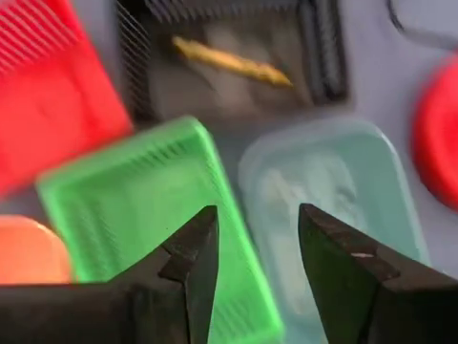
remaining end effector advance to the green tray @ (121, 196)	5.3 in
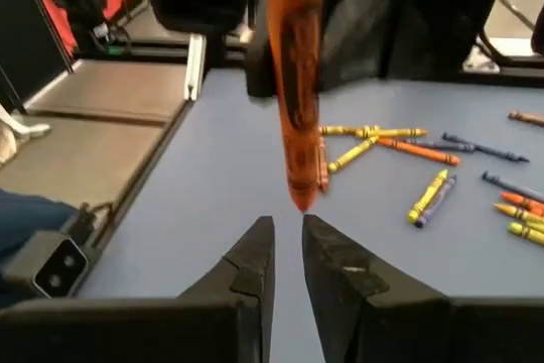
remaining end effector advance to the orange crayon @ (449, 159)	10.2 in
